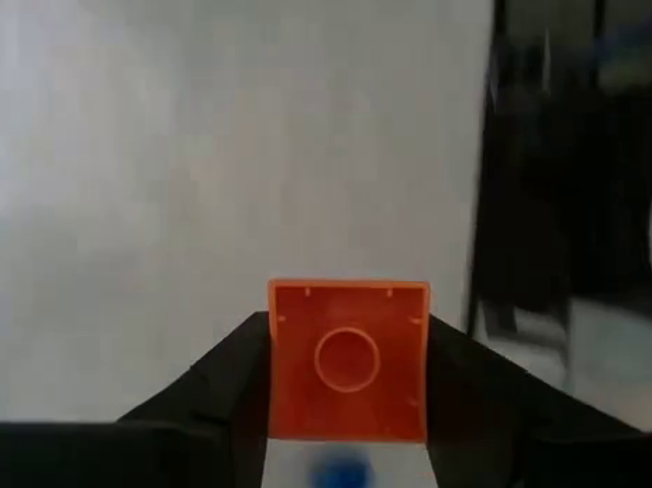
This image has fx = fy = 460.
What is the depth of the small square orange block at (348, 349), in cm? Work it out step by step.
Actual size ≈ 3.1 cm
Endpoints: (347, 441), (349, 280)
Size in the image = √((349 − 347)² + (441 − 280)²) = 161 px
Distance = focal length × actual size / size in the image = 460 × 3.1 / 161 = 8.9 cm
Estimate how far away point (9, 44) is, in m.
0.221
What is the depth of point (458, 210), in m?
0.383
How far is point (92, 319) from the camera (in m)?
0.246
